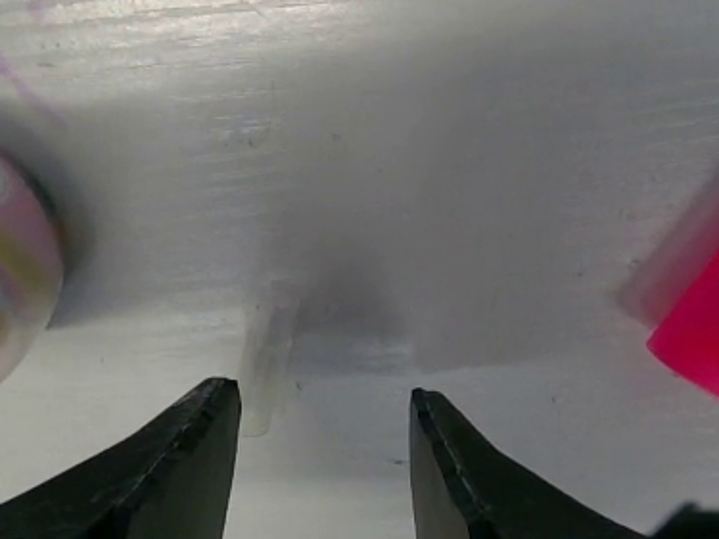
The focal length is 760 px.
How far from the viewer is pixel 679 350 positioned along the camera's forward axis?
0.453 ft

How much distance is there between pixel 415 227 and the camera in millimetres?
147

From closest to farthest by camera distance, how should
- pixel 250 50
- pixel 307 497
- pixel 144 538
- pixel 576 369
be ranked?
1. pixel 144 538
2. pixel 250 50
3. pixel 576 369
4. pixel 307 497

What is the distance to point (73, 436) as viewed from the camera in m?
0.17

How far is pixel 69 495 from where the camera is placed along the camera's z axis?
8.6 cm

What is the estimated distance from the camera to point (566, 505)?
8.6cm

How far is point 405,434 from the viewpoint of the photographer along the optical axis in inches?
6.57

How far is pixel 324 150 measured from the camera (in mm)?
142

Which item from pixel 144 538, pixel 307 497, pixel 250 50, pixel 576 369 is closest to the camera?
pixel 144 538

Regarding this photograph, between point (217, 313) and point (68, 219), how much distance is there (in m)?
0.04

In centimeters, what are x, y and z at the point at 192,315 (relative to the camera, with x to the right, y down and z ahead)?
(-3.5, 1.0, 15.9)

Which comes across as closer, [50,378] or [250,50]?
[250,50]

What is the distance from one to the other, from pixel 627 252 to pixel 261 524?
0.11 metres

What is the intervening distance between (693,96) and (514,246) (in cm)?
4.0

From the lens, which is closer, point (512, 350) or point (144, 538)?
point (144, 538)

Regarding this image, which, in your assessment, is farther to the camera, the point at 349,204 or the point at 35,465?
the point at 35,465

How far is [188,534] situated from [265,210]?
0.212ft

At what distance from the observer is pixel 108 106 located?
14.2 centimetres

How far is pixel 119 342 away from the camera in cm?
16.4

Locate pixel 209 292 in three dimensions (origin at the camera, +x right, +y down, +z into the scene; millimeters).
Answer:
(-31, 5, 156)

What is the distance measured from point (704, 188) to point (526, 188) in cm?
3.2

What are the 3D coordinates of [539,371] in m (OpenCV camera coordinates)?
(0.038, 0.021, 0.158)

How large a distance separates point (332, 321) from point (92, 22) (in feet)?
0.24
